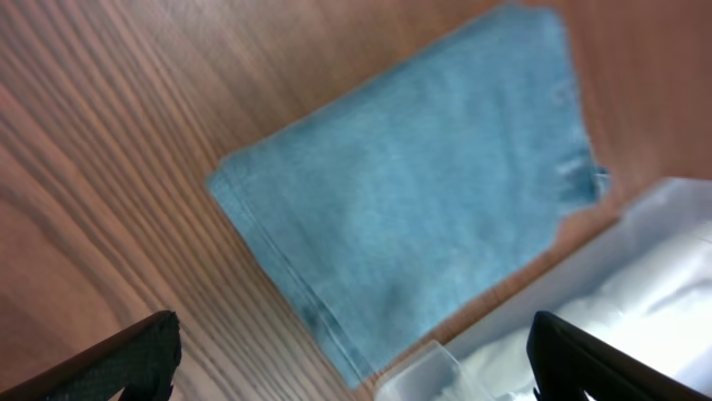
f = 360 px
the container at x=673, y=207 offset from gripper (L/R) (millimetres; count right as positive) = 301
fingertip-to-denim lateral offset (millimetres; positive means right) = 28
the denim depth along approach from the fingertips (millimetres) = 121
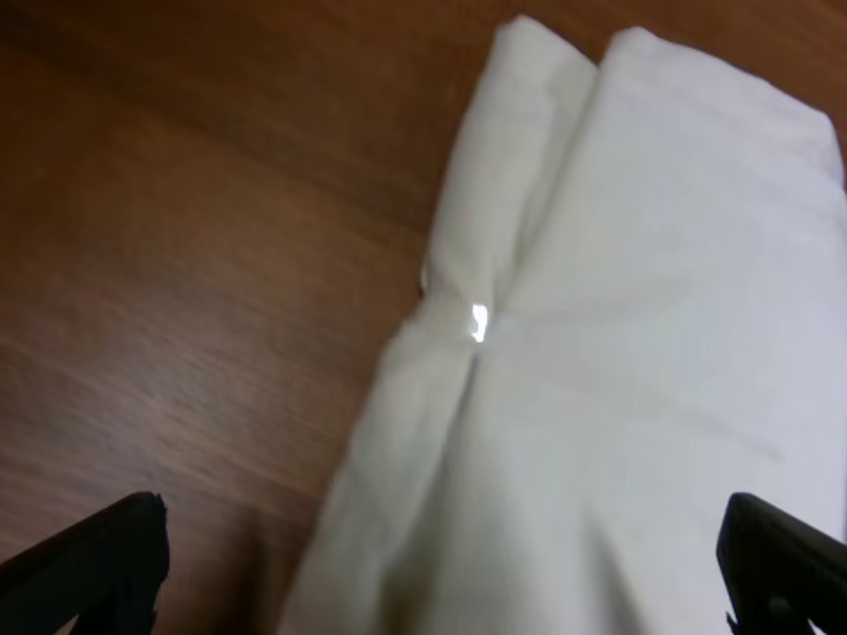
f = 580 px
the cream cloth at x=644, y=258 offset from gripper (L/R) (millimetres; count right as positive) = 71
the cream cloth depth along approach from the fingertips (millimetres) = 124
